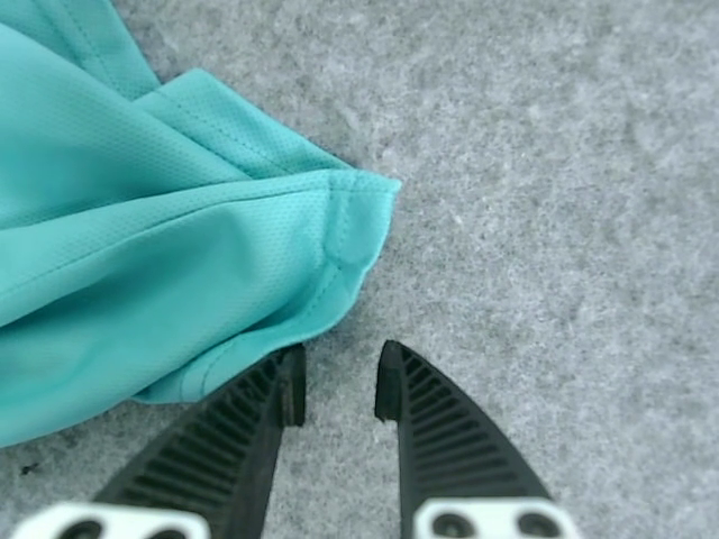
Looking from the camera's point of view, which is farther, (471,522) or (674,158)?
(674,158)

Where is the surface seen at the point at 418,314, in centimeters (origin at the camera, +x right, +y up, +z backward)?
(1.5, -1.3, -14.7)

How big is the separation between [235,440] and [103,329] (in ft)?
0.199

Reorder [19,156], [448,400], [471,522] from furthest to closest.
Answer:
[19,156] > [448,400] > [471,522]

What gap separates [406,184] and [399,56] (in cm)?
3.7

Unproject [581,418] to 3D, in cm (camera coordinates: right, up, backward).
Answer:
(6.0, -4.2, -14.3)

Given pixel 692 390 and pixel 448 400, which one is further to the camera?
pixel 692 390

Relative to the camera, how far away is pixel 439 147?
14.8 centimetres

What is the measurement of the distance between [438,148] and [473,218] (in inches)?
0.90

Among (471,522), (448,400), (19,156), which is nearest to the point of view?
(471,522)

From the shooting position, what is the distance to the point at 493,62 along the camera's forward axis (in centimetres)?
14.7

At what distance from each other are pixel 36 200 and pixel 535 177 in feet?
0.445

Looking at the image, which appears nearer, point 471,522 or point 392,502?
point 471,522

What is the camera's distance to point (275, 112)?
149 mm

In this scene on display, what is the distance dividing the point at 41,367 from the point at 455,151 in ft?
0.413

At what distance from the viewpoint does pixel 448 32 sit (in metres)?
0.148

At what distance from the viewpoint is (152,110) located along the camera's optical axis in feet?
0.450

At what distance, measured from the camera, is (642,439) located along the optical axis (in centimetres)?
14.1

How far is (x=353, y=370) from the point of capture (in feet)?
0.484

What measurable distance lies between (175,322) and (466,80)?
4.15 inches

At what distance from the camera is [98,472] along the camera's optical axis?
0.151 metres

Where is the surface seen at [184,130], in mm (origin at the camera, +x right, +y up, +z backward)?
(-49, 38, -137)

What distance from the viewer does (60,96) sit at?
0.394ft
